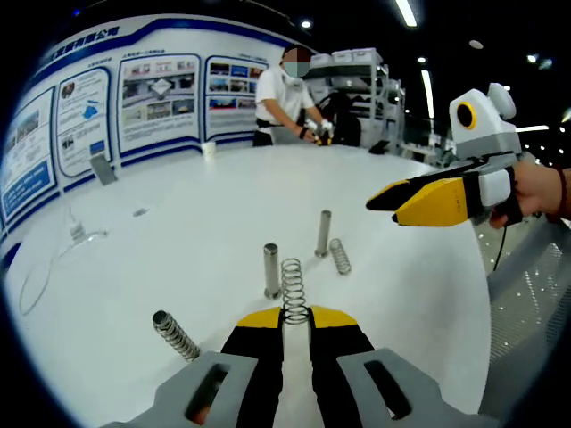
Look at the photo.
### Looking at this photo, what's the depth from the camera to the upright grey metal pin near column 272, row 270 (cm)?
Depth: 15.4 centimeters.

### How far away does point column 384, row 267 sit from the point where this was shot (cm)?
It's roughly 20.9 centimeters from the lens.

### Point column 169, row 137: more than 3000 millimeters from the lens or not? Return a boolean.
false

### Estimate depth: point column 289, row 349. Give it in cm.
Roughly 12.3 centimeters from the viewpoint.

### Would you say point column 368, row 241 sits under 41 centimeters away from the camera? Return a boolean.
true

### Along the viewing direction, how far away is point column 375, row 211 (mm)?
Approximately 349 millimeters.

